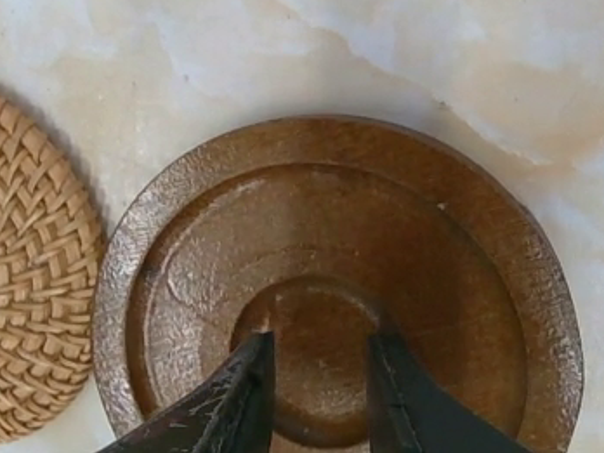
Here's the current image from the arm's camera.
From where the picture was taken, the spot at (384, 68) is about 0.14 m away.
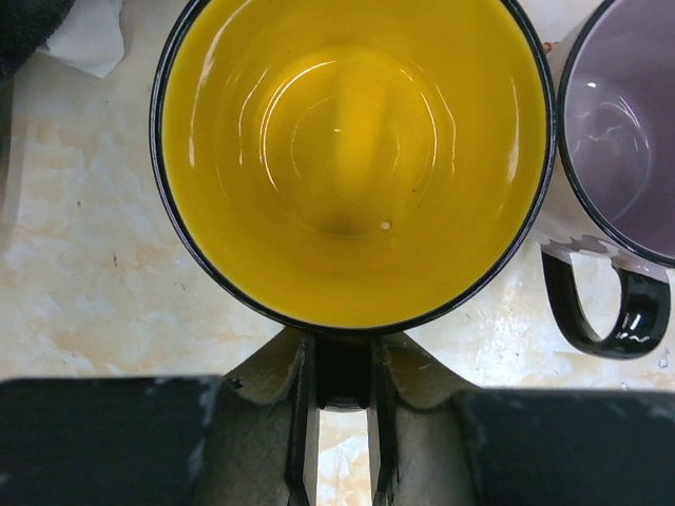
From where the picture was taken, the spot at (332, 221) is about 0.14 m away.
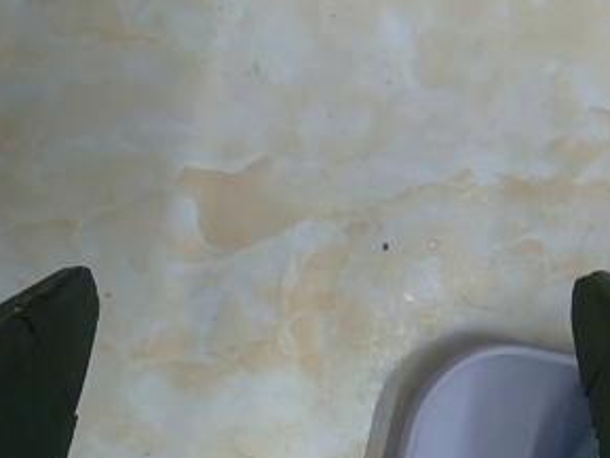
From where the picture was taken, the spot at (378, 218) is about 0.28 m away.
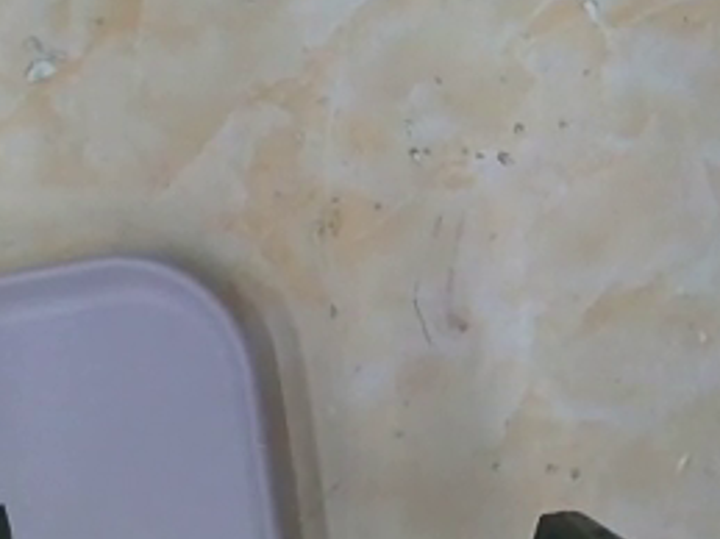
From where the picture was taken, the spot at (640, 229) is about 0.26 m away.
